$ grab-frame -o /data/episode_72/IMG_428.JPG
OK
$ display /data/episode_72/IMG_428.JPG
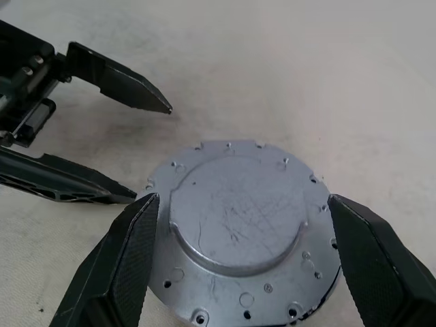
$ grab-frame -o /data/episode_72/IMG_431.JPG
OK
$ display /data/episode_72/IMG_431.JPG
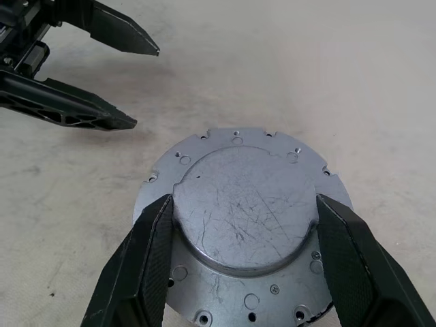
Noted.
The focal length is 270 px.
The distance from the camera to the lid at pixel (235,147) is 12 cm.
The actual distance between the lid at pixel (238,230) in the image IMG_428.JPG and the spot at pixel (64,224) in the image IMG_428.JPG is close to 10 cm.
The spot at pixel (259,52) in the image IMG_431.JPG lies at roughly 24 cm from the camera.
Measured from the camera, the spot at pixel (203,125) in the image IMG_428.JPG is 19 cm away.
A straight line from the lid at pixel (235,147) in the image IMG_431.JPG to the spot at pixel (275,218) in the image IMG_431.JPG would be 4 cm long.
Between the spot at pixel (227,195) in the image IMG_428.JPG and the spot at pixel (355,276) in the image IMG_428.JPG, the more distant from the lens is the spot at pixel (227,195) in the image IMG_428.JPG.
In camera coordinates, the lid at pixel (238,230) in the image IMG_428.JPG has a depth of 10 cm.
